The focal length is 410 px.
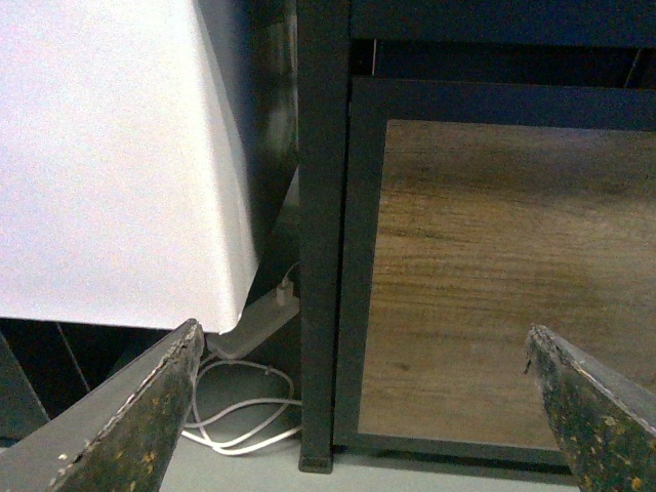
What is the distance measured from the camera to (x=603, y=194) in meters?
0.325

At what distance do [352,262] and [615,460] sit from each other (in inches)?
12.15

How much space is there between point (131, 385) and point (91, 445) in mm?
13

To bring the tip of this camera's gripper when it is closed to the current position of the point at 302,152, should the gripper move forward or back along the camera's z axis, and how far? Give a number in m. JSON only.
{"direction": "forward", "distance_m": 0.212}

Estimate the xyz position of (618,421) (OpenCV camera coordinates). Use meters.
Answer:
(0.051, 0.030, 0.071)

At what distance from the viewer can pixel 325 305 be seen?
40.8 cm

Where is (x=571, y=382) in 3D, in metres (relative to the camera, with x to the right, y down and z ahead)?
(0.050, 0.027, 0.083)

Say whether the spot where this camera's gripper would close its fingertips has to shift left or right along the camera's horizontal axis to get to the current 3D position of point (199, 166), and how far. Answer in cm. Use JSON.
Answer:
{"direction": "left", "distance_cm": 9.9}

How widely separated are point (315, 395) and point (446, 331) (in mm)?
190

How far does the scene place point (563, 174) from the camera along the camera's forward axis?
0.318 metres

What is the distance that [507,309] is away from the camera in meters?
0.396

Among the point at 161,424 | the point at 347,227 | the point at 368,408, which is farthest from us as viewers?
the point at 368,408

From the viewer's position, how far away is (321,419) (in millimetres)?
542

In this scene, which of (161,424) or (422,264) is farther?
(422,264)

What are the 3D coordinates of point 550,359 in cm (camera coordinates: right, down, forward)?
(4.9, 2.4, 9.0)

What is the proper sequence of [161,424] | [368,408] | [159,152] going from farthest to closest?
1. [368,408]
2. [159,152]
3. [161,424]

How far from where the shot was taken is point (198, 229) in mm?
311

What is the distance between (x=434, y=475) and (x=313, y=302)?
364mm

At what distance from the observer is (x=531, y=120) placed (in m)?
0.297

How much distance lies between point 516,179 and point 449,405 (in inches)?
11.64

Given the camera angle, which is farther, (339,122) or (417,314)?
(417,314)

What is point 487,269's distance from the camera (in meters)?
0.372

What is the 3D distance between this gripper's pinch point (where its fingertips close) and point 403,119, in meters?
0.239

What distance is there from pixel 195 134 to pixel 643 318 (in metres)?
0.433

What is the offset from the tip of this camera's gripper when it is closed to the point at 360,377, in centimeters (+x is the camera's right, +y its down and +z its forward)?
(2.9, 12.8, 37.5)

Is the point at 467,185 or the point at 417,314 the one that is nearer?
the point at 467,185

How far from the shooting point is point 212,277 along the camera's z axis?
1.115 feet
